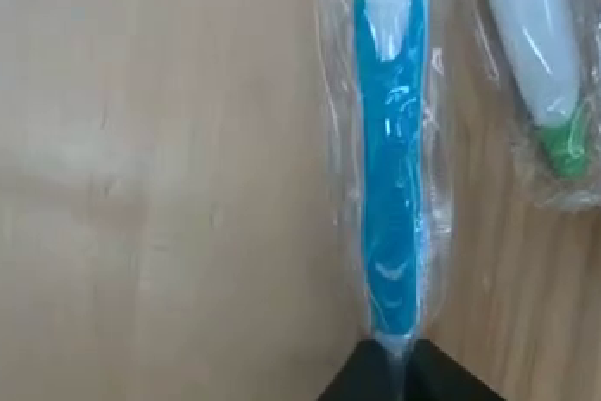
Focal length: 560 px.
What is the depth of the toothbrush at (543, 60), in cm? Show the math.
Real size ≈ 1.1 cm
Edges: (513, 68), (577, 53)
Size in pixels = sqrt((577 - 513)^2 + (68 - 53)^2) = 66 px
Depth = focal length * real size / size in pixels = 560 * 1.1 / 66 = 9.3 cm
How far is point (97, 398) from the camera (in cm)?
10.3
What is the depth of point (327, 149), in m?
0.106
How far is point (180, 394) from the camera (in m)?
0.105
